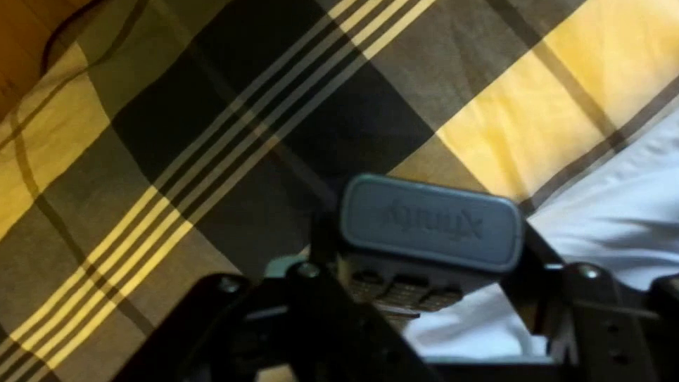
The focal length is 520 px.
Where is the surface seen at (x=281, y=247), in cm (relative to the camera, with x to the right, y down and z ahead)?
(-3.8, 3.7, 33.7)

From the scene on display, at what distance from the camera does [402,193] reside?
0.140 metres

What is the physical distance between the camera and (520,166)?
0.329m

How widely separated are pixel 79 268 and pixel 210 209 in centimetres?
10.6

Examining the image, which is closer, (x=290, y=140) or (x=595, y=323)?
(x=595, y=323)

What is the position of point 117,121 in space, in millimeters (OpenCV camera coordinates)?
(-154, -48, 351)

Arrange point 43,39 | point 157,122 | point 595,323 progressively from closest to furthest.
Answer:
point 595,323 → point 157,122 → point 43,39

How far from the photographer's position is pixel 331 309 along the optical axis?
10.3 centimetres

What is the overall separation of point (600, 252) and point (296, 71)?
0.674ft

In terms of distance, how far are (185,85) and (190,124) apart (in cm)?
2.7

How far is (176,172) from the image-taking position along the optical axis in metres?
0.333

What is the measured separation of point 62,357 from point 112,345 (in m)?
0.040

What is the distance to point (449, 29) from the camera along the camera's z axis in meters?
0.313

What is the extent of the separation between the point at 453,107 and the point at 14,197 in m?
0.319

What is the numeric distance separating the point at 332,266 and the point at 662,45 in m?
0.283

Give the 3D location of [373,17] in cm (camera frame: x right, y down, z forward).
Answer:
(2.0, -10.5, 31.2)

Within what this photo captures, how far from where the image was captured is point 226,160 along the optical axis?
32.8 centimetres

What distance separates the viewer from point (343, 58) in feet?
1.034

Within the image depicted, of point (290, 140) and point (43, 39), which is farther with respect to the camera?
point (43, 39)

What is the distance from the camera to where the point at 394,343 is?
0.092m

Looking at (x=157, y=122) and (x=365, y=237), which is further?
(x=157, y=122)

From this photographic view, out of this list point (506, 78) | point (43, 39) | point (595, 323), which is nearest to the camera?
point (595, 323)

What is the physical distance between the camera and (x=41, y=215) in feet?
1.182
